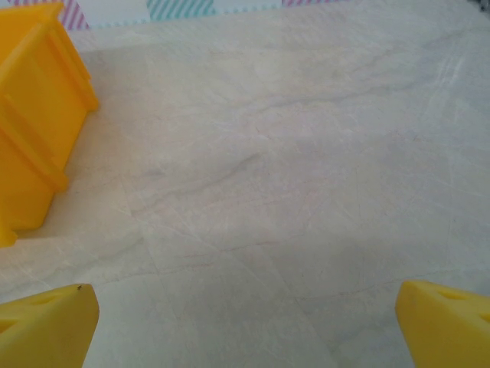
1. Going 3 inches along the direction the fingers point: short of the orange bin at pixel 48,97 still?
A. No
B. Yes
B. Yes
2. Left/right offset of the orange bin at pixel 48,97 with respect to the end effector?
A. 5 inches left
B. 5 inches right
A. 5 inches left
3. Given the wrist camera frame, should the end effector be moved up or down to point directly at the orange bin at pixel 48,97?
A. down
B. up
B. up
